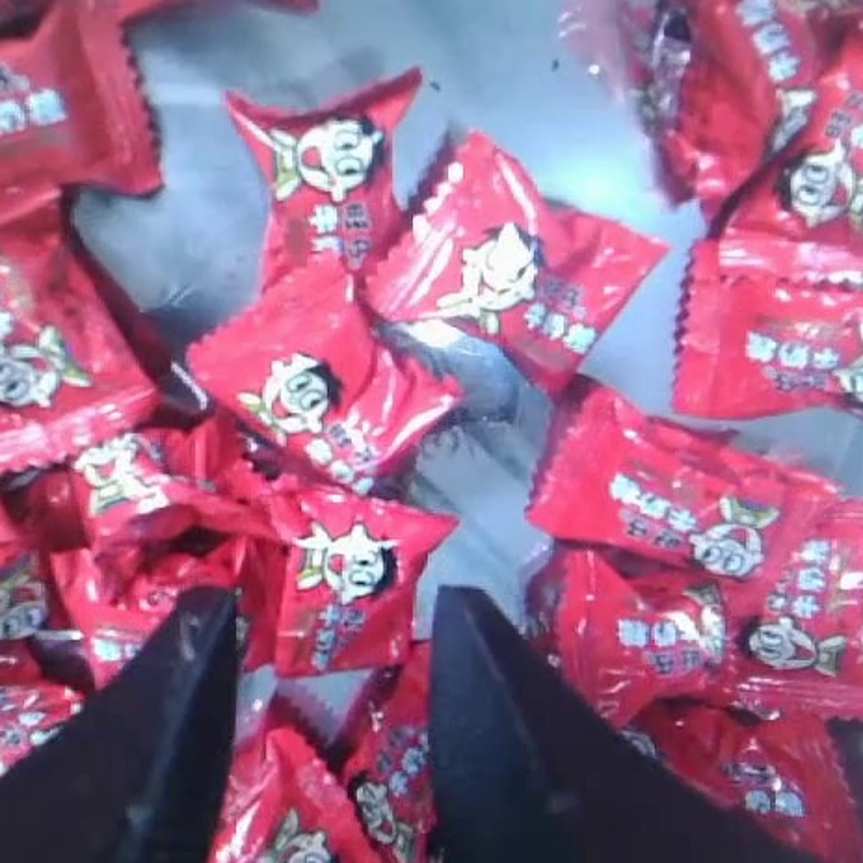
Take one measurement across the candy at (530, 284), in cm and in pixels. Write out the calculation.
Actual span ≈ 3.4 cm
Opposite edges: (416, 216), (604, 329)
Span in the image = √((604 − 416)² + (329 − 216)²) = 219 px
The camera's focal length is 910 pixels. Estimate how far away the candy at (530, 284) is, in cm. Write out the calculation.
Depth = focal length × actual span / span in the image = 910 × 3.4 / 219 = 14.1 cm
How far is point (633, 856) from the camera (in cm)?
6.4
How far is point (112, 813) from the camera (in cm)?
6.7
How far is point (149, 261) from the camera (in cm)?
14.3
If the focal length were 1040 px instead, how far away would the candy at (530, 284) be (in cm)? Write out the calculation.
Depth = focal length × actual span / span in the image = 1040 × 3.4 / 219 = 16.1 cm
